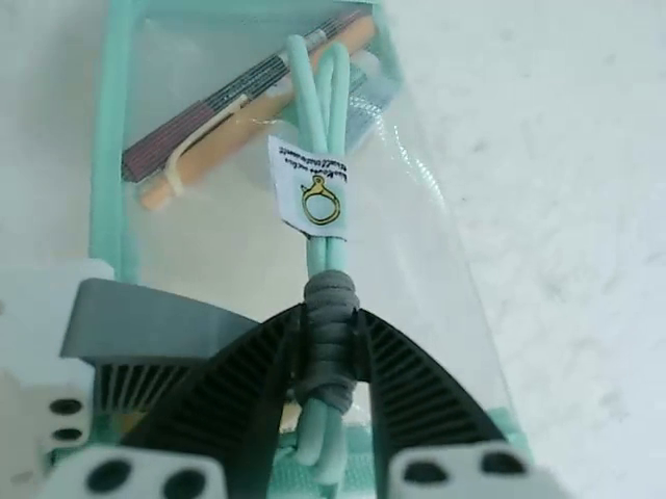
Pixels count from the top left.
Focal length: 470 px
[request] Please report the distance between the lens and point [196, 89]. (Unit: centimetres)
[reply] Estimated at 24.8 cm.
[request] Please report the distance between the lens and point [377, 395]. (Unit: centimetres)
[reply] Estimated at 9.8 cm.
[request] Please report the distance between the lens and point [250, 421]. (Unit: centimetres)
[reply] Estimated at 9.0 cm.
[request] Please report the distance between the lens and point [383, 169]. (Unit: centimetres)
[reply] Estimated at 26.3 cm.
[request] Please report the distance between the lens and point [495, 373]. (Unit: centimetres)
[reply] Estimated at 29.1 cm.
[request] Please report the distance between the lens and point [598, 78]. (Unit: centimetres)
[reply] Estimated at 26.7 cm.
